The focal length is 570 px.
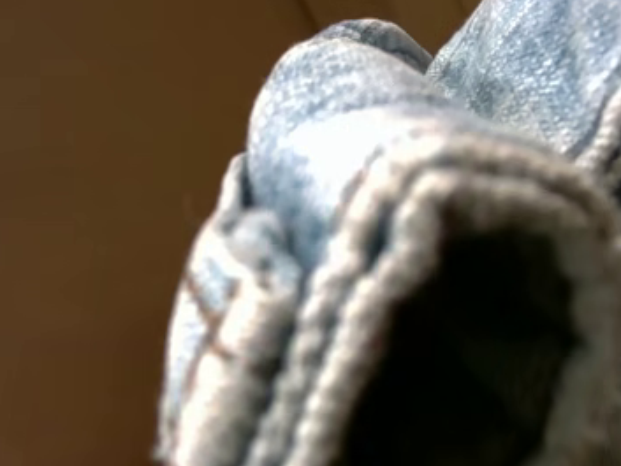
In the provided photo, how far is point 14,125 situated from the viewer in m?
0.296

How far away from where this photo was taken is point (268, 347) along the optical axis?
6.1 centimetres

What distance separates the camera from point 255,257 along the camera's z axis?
0.214ft

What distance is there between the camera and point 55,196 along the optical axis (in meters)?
0.315

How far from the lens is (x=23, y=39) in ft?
0.936

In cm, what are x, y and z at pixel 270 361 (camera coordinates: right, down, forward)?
(-0.4, 1.4, 6.2)

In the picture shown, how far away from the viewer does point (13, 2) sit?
279 millimetres

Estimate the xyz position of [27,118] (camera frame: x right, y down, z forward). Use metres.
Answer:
(-0.138, -0.056, 0.297)

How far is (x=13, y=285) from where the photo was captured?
0.320m

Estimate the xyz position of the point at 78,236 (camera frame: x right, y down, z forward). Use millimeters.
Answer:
(-125, 2, 327)

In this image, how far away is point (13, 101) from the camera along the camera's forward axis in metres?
0.292

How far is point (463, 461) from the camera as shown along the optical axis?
6.9cm
